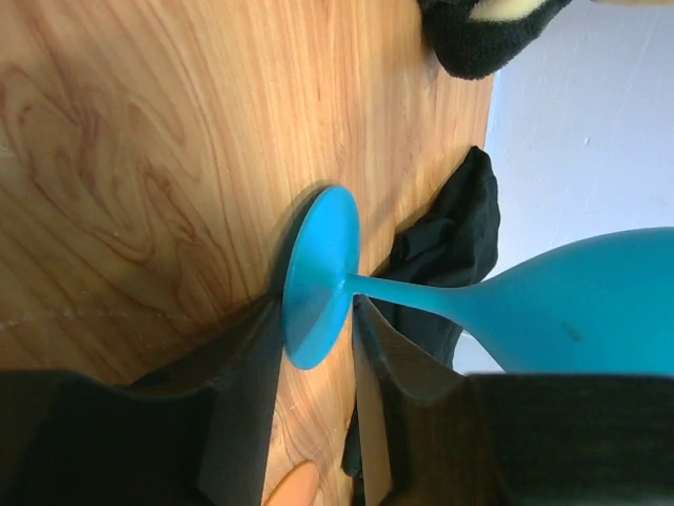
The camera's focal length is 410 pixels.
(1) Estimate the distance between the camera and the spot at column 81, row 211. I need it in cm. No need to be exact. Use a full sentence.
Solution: The range from the camera to the spot at column 81, row 211 is 8 cm.
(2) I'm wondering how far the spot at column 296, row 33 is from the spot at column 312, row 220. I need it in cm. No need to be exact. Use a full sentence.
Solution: The segment joining the spot at column 312, row 220 and the spot at column 296, row 33 has a length of 6 cm.
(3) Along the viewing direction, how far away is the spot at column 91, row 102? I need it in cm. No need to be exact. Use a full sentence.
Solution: Measured from the camera, the spot at column 91, row 102 is 8 cm away.
